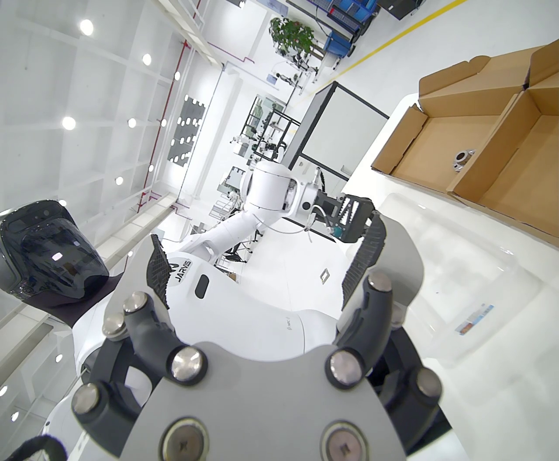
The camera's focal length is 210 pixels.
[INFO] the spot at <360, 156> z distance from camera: 109 centimetres.
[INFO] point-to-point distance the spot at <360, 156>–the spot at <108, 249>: 577 centimetres.
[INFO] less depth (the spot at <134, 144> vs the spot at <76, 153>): The spot at <76, 153>.
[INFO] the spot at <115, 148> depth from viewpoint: 424 centimetres.
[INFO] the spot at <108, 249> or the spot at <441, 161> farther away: The spot at <108, 249>.
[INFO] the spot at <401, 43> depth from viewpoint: 238 centimetres.
